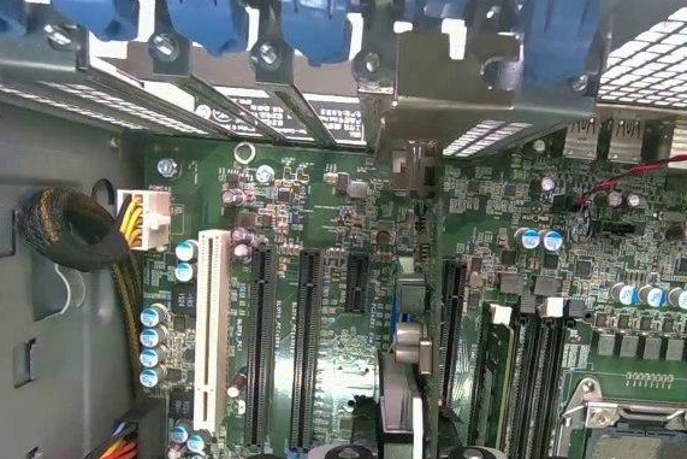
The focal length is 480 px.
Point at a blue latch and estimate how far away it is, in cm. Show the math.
Position in the image: (212, 11)
Edge pixels: (169, 15), (247, 15)
Apparent span = 247 − 169 = 78 px
Real span ≈ 1.3 cm
Depth = focal length × real span ÷ apparent span = 480 × 1.3 ÷ 78 = 8.0 cm
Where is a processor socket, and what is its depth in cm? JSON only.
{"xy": [632, 439], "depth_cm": 21.7}
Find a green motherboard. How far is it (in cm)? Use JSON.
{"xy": [332, 216], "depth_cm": 20.6}
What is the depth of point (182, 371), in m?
0.213
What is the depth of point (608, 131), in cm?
18.7
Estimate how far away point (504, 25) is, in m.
0.090
